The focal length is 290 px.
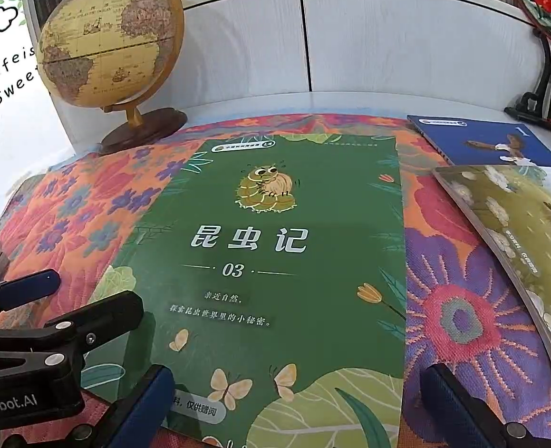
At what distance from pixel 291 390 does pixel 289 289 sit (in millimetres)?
46

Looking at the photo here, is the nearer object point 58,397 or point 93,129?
point 58,397

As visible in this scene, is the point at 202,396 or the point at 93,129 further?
the point at 93,129

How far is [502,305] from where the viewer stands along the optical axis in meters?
0.104

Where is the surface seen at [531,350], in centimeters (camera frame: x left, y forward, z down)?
(-11.4, 8.3, 4.9)

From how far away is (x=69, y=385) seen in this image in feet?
0.202

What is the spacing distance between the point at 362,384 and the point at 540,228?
151 millimetres

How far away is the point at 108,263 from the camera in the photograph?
171 millimetres

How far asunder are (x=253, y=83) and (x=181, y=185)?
28.0 cm

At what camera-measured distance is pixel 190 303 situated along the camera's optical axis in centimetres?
13.1

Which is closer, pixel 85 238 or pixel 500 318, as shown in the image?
pixel 500 318

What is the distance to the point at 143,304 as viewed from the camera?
5.35 inches

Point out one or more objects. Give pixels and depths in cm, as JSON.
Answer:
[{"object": "meadow cover", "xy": [546, 261], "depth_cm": 10.8}, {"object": "orange floral woven cloth", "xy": [460, 318], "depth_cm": 10.5}, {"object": "blue book", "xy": [484, 140], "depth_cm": 22.6}, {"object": "insect drawing", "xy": [276, 186], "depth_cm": 18.7}]

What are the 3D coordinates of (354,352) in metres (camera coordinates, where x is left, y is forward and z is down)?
(-0.029, 0.097, 0.047)

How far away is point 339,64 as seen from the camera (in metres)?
0.375

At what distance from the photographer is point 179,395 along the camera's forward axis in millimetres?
98

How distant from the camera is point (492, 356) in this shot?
0.287ft

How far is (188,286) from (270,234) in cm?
5.0
